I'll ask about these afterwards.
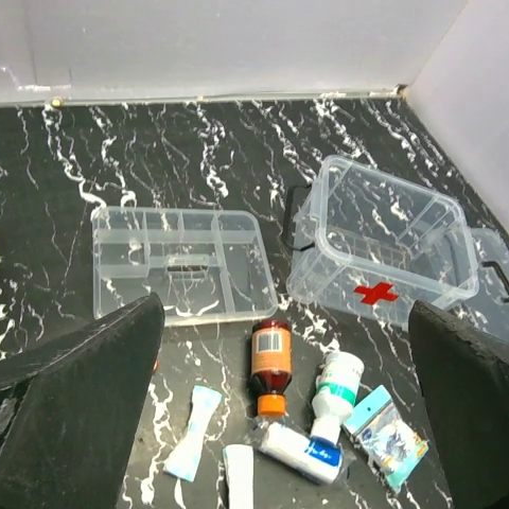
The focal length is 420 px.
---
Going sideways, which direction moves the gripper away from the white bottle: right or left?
left

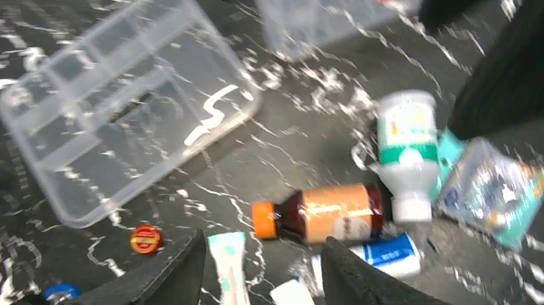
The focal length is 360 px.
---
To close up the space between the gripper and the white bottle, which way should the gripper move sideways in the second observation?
right

